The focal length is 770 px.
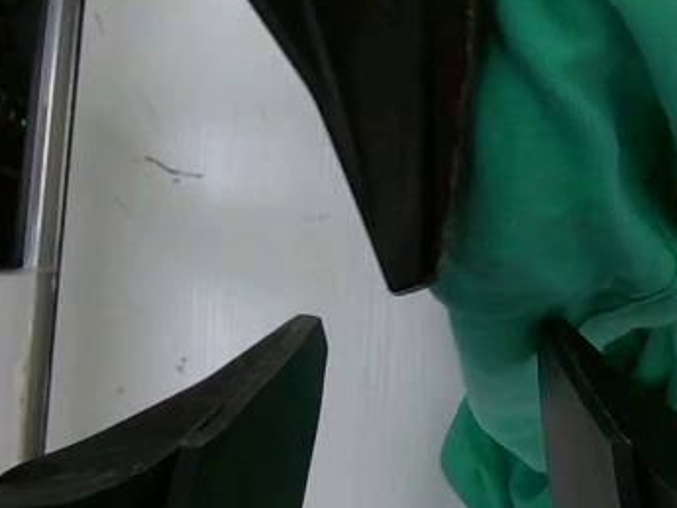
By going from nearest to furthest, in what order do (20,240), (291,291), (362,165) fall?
(362,165), (291,291), (20,240)

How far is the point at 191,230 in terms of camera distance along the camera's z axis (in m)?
0.502

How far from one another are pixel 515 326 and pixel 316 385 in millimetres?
39

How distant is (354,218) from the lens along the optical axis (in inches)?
18.82

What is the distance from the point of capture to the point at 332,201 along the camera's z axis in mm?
483

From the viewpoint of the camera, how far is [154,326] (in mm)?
495

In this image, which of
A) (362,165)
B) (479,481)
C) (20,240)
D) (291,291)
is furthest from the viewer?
(20,240)

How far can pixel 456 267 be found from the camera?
110 millimetres

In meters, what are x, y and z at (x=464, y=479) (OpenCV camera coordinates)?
(0.070, 0.125, 0.423)

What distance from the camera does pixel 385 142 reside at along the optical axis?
96mm

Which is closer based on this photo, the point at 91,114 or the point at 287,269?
the point at 287,269

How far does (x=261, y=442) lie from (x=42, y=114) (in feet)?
1.564

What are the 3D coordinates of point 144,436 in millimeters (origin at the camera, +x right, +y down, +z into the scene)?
(-22, 21, 92)

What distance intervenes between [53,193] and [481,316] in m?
0.455

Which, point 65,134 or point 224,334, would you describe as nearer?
point 224,334

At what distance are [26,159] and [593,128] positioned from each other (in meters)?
0.496

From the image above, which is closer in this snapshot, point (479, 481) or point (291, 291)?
point (479, 481)

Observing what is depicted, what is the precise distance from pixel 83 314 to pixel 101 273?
2.7 centimetres

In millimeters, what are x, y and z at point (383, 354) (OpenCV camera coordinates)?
(27, 59, 456)

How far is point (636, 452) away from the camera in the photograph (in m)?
0.079

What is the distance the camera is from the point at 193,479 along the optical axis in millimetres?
82

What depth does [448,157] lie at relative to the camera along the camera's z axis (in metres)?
0.091

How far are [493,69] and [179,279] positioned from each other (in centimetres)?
42.5
